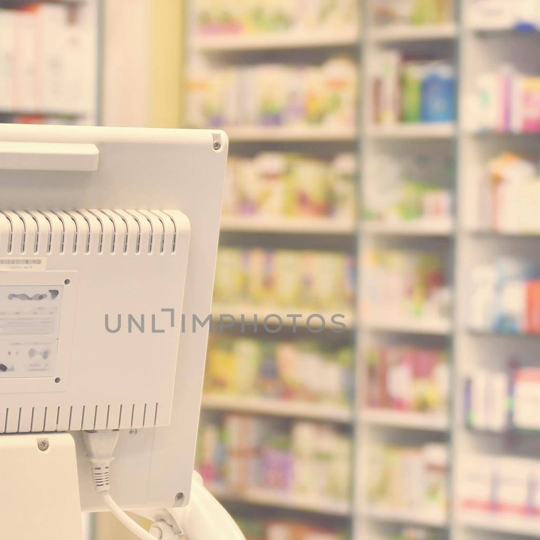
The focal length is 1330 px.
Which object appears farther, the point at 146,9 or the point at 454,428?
the point at 146,9

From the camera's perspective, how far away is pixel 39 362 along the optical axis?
4.09 ft

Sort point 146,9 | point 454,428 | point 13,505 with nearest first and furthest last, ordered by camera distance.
point 13,505 < point 454,428 < point 146,9

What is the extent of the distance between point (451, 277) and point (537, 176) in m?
0.45

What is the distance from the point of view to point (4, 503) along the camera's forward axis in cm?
123

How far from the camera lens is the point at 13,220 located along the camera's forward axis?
1206mm

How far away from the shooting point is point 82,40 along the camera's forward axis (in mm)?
3873

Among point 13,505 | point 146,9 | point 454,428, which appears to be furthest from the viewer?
point 146,9

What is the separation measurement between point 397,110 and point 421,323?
29.9 inches

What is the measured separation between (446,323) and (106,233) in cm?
346

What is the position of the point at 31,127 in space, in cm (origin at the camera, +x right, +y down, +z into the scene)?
(-22, -13, 124)

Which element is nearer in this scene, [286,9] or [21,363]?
[21,363]

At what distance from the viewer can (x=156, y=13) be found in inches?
217

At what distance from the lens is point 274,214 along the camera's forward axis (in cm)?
504

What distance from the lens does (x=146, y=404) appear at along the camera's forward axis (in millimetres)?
1321

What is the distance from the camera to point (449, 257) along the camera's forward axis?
4.72 meters

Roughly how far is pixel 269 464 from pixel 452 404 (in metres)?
0.85

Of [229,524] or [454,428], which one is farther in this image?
[454,428]

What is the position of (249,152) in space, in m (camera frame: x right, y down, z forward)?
(-0.08, -0.47, 5.32)

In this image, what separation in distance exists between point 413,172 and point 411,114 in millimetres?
216

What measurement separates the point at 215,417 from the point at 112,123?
1318 millimetres

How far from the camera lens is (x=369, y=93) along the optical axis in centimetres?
482

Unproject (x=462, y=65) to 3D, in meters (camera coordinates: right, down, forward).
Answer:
(0.65, -0.70, 4.59)
